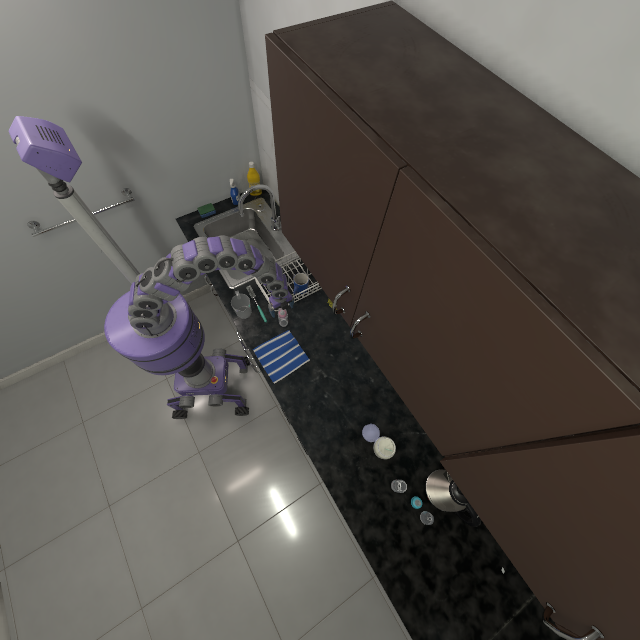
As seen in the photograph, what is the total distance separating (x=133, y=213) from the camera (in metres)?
1.85

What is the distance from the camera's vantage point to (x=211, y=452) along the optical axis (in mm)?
2246

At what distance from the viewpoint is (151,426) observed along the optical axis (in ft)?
7.55

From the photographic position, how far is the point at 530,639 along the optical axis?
48.34 inches

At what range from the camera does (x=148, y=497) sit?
2113 mm

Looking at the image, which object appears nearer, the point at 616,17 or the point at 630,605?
the point at 616,17

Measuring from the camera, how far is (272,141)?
1.73 meters

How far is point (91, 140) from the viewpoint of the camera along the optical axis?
1.46 m

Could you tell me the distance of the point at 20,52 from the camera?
1.14m

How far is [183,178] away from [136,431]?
171.0cm

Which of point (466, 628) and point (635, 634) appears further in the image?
point (466, 628)

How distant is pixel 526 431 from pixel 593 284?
258 millimetres

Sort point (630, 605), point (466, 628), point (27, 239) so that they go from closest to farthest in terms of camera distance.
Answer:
point (630, 605)
point (466, 628)
point (27, 239)

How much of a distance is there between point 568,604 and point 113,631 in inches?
91.82

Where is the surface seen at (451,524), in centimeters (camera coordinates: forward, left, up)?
(137.9, -55.3, -86.0)

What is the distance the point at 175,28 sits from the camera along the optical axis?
1.31 metres

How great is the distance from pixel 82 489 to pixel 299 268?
2.00m

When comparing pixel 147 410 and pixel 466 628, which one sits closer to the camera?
pixel 466 628

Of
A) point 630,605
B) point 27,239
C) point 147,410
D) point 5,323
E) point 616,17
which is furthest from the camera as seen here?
point 147,410

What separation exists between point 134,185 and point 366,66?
154.5cm

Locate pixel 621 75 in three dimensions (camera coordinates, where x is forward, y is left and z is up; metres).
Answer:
(0.491, -0.451, 0.366)

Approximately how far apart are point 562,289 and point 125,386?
2.70 metres

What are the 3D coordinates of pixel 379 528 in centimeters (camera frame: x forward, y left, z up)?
(136.1, -24.7, -86.6)
